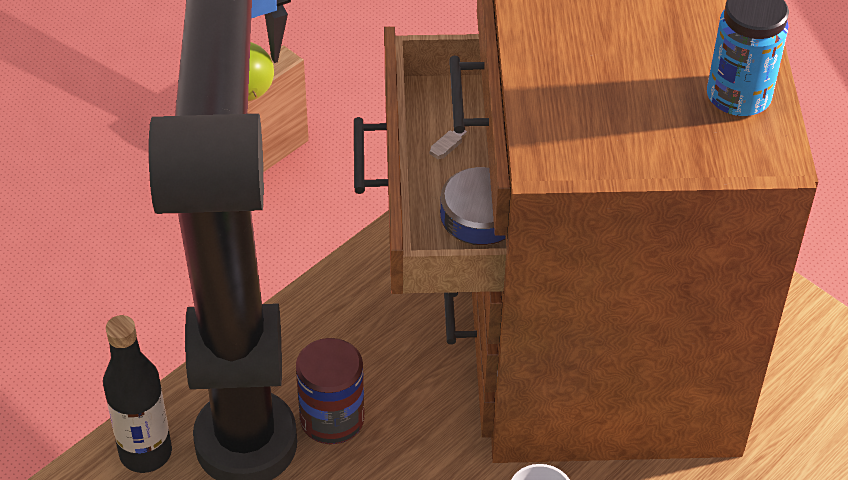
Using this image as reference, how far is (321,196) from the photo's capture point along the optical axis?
3.49 metres

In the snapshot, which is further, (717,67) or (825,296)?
(825,296)

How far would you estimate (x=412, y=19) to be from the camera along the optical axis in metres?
3.82

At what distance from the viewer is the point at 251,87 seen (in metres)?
2.16

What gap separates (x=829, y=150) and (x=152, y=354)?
1.44 metres

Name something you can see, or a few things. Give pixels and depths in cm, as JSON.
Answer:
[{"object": "can", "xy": [330, 390], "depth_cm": 189.7}, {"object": "jar", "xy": [747, 55], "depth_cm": 161.6}]

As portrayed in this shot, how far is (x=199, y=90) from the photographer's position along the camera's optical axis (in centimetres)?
159.8

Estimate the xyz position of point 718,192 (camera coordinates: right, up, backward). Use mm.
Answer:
(274, 44, -1625)

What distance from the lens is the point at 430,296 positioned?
6.950 feet

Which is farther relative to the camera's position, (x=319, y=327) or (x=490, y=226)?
(x=319, y=327)

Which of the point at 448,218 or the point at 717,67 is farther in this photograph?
the point at 448,218

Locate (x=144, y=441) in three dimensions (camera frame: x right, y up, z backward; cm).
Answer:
(-30.5, -22.0, -190.6)

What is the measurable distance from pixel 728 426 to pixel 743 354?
0.441 feet

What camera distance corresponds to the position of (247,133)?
1.53 m

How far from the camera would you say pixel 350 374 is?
1.91m

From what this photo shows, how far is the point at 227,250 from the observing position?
162.4cm

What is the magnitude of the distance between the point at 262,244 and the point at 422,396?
1427mm

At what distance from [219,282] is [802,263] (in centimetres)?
195.8
